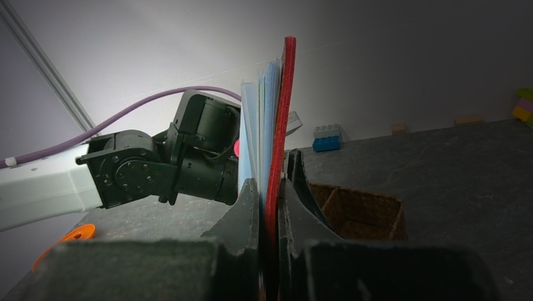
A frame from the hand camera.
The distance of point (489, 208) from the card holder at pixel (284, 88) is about 49.2 centimetres.
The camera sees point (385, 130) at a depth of 71.9 centimetres.
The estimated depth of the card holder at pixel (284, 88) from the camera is 10.2 centimetres.
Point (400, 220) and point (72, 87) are 96.7 centimetres apart.
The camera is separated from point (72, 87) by 90.9 centimetres.
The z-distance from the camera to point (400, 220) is 40.8 centimetres.
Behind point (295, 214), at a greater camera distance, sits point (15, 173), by 16.9 centimetres.
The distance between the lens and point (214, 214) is 66.1 centimetres.
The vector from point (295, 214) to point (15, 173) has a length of 28.8 centimetres.
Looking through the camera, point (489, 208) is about 44.4 centimetres away.
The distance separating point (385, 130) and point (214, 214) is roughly 45.4 centimetres.
